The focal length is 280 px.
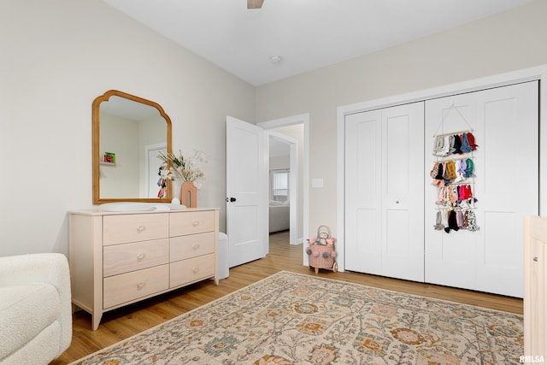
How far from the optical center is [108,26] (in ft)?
7.95

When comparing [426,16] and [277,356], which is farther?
[426,16]

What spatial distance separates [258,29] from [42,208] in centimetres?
243

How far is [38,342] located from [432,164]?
3.29 m

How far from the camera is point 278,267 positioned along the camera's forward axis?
3547mm

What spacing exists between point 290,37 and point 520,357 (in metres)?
3.09

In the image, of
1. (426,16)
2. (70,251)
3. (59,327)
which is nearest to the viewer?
(59,327)

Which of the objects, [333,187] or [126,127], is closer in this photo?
[126,127]

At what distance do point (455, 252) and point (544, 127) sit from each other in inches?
52.2

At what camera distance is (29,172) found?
1.94 meters

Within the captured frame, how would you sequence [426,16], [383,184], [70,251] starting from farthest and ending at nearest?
1. [383,184]
2. [426,16]
3. [70,251]

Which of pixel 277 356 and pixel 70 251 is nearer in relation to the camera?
pixel 277 356

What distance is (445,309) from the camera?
2188 mm

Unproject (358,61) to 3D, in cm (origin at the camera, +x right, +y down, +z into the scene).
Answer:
(102, -145, 330)

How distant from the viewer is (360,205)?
329 centimetres

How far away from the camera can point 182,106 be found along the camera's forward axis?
123 inches

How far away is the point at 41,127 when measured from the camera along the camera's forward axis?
201 cm

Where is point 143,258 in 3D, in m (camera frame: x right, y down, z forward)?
(-1.03, 0.60, 2.18)

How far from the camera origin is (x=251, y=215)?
3855 mm

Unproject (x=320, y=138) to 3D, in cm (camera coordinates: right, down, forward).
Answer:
(60, -56, 354)

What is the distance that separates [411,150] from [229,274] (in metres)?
2.47

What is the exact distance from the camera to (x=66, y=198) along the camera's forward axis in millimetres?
2135

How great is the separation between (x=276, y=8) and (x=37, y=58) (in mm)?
1911
